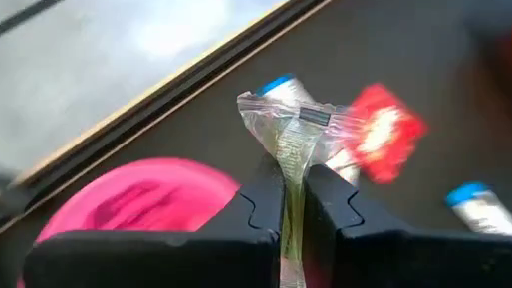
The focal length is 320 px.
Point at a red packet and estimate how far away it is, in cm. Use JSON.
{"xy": [381, 144], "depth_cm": 33.2}
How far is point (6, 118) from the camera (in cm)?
129.9
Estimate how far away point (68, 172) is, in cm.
32.5
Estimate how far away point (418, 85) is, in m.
0.373
